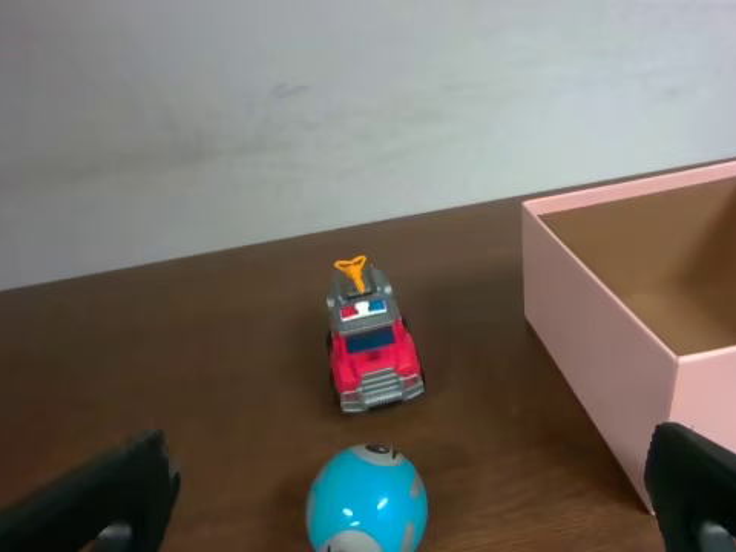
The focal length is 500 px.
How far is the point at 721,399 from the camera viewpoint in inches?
7.98

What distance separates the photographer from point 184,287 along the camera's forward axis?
573 mm

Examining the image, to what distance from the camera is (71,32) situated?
1.739 ft

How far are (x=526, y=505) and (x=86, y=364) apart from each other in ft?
1.32

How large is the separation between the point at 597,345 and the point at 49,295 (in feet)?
2.02

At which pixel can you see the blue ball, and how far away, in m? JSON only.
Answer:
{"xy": [365, 499], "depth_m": 0.227}

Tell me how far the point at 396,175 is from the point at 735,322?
39.0cm

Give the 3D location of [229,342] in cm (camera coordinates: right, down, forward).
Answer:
(-12.4, 6.0, 46.1)

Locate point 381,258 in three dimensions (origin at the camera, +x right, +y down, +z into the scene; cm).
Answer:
(1.5, -1.9, 54.7)

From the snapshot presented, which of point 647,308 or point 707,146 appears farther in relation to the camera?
point 707,146

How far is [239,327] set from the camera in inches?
18.83

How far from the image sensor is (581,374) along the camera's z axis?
0.996 feet

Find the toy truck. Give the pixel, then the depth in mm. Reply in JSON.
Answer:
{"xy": [370, 351], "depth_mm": 337}

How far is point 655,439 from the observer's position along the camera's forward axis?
0.09 meters

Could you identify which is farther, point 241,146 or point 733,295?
point 241,146

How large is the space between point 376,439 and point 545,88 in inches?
17.89

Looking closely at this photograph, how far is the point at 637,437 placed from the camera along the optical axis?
243mm

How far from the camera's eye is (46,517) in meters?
0.07
